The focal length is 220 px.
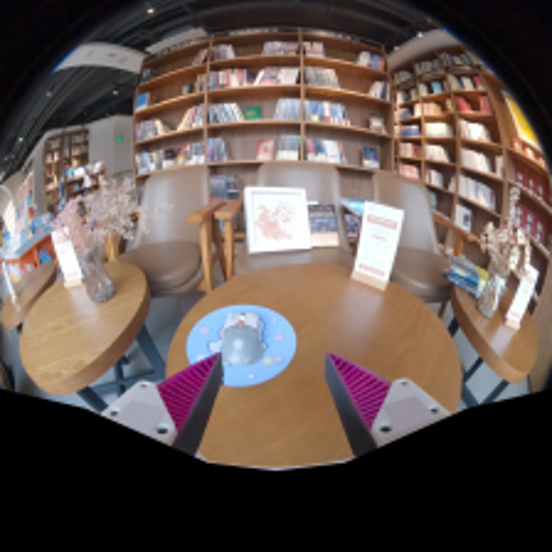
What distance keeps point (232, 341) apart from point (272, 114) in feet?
7.13

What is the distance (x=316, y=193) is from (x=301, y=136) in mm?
936

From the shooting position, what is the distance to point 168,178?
1.04m

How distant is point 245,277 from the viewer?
1.894 ft

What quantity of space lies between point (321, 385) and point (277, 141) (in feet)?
7.05

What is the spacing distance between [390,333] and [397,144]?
395.2 cm

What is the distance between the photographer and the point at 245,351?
322mm

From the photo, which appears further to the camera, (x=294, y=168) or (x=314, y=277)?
(x=294, y=168)

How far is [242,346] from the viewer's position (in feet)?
1.06

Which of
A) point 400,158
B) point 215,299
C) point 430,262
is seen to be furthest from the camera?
point 400,158

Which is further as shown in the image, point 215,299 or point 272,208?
point 272,208

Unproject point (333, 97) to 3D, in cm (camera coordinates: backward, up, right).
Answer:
(-146.0, 170.0, 55.1)

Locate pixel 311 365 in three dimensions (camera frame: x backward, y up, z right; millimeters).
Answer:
(-336, -152, 59)

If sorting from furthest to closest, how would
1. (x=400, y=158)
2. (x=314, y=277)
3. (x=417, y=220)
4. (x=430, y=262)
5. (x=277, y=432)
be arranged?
(x=400, y=158), (x=417, y=220), (x=430, y=262), (x=314, y=277), (x=277, y=432)

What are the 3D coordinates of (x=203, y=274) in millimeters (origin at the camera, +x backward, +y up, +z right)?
(-930, 2, -326)

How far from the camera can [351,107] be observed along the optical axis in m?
1.56

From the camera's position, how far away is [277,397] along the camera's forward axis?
0.28m

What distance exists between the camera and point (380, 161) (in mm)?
1813

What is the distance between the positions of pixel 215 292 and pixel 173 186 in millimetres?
875

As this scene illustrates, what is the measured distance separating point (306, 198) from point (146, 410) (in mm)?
1106

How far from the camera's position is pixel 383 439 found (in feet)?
0.18

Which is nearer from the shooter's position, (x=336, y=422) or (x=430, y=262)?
(x=336, y=422)

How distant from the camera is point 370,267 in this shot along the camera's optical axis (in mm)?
544
